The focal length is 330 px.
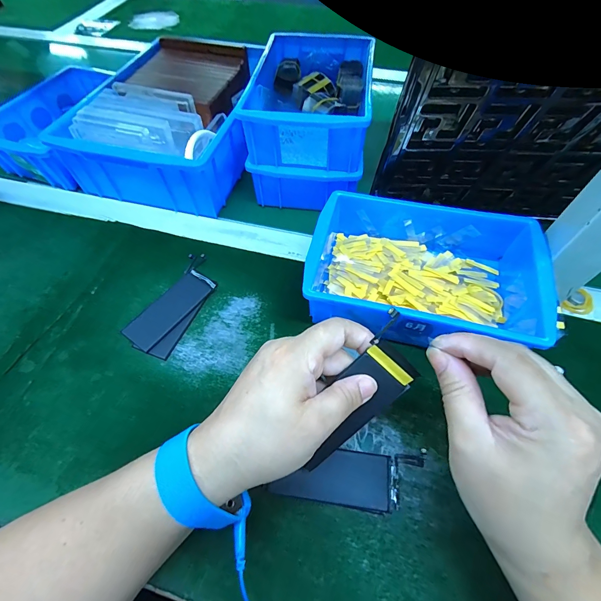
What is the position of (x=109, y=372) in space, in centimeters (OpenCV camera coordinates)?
(-17.5, 6.6, 29.8)

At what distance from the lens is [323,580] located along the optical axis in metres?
0.218

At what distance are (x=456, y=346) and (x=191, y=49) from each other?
0.597 m

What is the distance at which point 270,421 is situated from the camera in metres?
0.165

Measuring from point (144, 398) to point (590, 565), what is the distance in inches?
12.02

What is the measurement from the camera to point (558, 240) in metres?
0.277

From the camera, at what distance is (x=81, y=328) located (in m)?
0.325

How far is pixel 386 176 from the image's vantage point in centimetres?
33.7

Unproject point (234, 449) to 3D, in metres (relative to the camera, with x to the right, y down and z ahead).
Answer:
(-0.034, 0.076, 0.166)

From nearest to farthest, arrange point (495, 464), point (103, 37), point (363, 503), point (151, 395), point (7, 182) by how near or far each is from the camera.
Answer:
point (495, 464), point (363, 503), point (151, 395), point (7, 182), point (103, 37)

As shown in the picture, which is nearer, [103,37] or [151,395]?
[151,395]

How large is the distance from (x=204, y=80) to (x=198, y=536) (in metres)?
0.575

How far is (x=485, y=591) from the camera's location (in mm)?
214

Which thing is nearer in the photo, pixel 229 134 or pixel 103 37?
pixel 229 134

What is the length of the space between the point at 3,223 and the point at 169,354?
0.315 metres

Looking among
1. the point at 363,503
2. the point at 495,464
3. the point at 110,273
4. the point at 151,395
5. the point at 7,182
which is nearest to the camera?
the point at 495,464

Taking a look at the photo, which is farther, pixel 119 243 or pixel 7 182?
pixel 7 182

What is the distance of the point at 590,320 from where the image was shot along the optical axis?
12.75 inches

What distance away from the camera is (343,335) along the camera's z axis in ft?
0.640

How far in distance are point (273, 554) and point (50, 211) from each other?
1.519ft

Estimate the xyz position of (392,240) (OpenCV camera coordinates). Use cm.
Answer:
(10.1, -6.7, 36.0)

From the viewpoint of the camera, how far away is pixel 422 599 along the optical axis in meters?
0.213

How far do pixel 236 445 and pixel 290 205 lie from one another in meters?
0.312
